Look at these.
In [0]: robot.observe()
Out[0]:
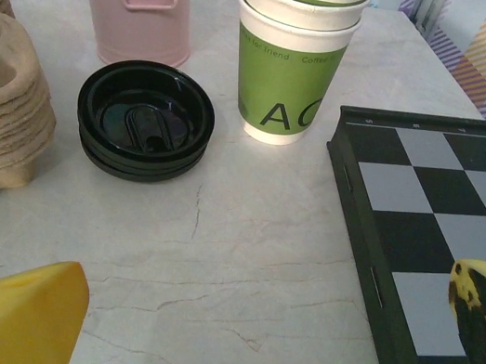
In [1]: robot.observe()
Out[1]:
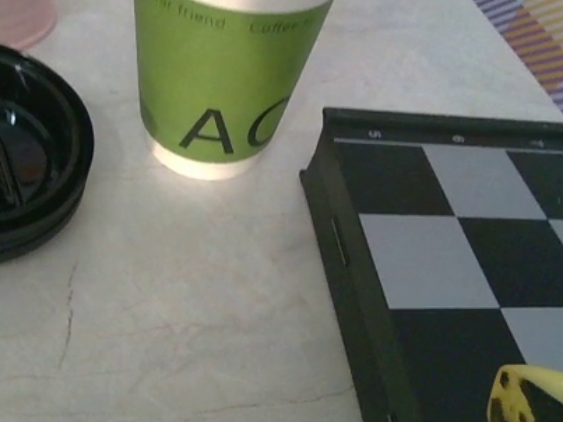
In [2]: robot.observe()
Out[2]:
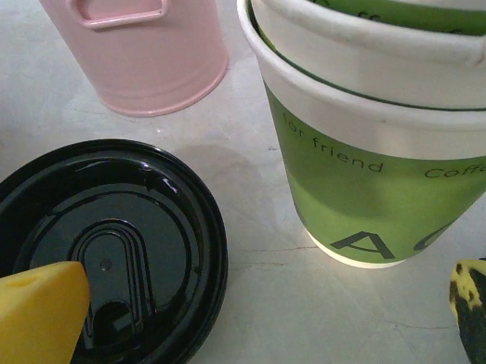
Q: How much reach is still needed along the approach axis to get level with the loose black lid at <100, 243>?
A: around 0.042 meters
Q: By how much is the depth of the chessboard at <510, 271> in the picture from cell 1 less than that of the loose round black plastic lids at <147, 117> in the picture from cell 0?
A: 0.068 meters
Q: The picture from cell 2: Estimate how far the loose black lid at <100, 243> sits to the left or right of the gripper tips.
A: left: 0.065 meters
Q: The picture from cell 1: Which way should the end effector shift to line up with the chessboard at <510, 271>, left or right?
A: right
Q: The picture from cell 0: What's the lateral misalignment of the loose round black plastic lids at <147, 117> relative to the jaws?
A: left: 0.086 meters
